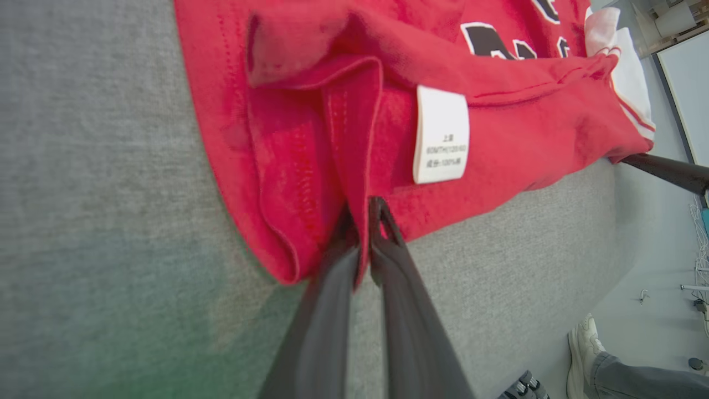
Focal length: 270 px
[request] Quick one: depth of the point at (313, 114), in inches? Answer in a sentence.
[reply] Relative to the camera, the point at (313, 114) sits at a depth of 3.5 inches.
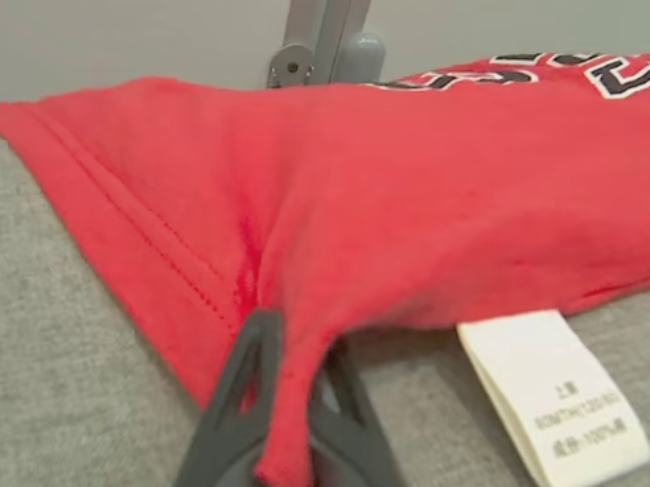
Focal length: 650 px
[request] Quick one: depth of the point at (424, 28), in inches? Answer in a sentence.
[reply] Relative to the camera, the point at (424, 28) sits at a depth of 22.1 inches.
